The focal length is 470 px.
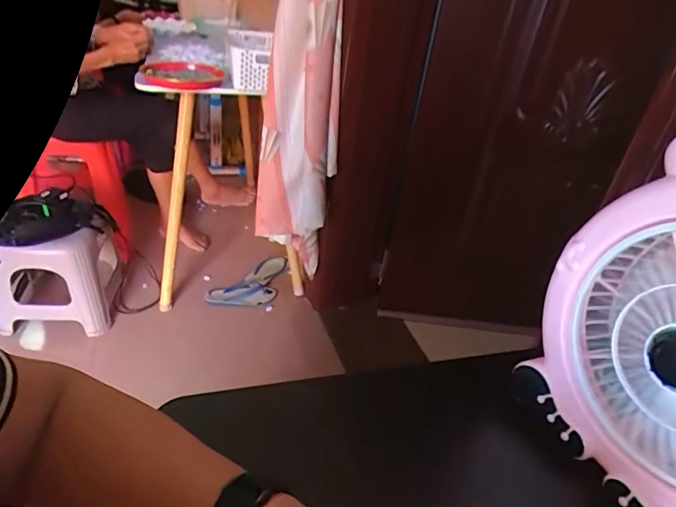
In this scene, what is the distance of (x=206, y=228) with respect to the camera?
2105 mm

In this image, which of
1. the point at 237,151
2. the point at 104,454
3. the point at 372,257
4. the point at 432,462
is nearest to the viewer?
the point at 104,454

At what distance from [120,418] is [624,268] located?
427 millimetres

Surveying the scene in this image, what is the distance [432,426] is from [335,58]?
2.981ft

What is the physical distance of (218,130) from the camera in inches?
86.71

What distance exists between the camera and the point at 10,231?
3.951 feet

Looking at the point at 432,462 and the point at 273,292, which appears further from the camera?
the point at 273,292

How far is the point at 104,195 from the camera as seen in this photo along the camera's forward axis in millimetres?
1586

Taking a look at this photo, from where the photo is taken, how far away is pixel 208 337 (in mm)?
1755

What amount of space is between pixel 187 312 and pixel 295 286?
1.442 ft

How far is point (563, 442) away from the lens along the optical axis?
0.40m

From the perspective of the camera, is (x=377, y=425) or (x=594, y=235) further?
(x=377, y=425)

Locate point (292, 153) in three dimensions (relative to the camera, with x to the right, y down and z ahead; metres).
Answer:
(-0.120, -0.263, 1.238)

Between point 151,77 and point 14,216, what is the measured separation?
1.689 feet

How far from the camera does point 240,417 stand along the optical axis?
51.3cm

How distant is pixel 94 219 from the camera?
1.34 m

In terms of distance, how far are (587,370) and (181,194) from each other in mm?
1250

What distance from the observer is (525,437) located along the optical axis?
0.42 m

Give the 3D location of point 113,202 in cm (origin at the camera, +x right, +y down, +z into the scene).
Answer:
(-75.6, -17.1, 158.3)

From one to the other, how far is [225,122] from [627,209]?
2227mm

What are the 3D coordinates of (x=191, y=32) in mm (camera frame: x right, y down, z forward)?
(-511, -771, 1642)

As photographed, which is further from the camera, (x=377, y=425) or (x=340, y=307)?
(x=340, y=307)

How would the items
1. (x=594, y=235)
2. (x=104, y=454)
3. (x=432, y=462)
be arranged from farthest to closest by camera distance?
(x=432, y=462), (x=594, y=235), (x=104, y=454)
